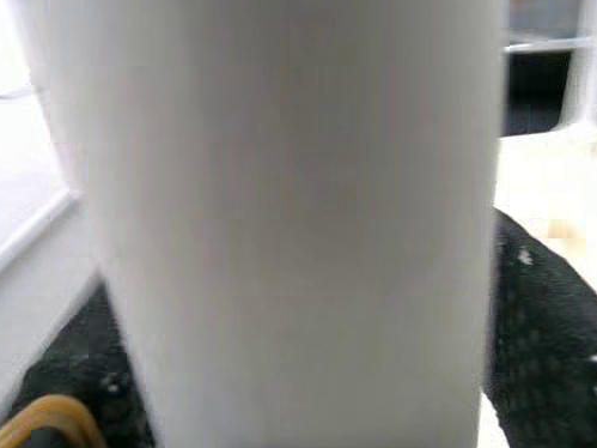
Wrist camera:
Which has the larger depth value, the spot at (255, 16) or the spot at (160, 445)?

The spot at (160, 445)

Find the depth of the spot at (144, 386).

Around 6.3 cm

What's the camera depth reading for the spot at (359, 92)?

Around 4.5 cm

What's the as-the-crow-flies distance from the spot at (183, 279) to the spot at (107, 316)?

Around 1.7 cm

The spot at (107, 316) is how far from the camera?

Around 6.4 cm

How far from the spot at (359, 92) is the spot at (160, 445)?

Around 5.2 cm

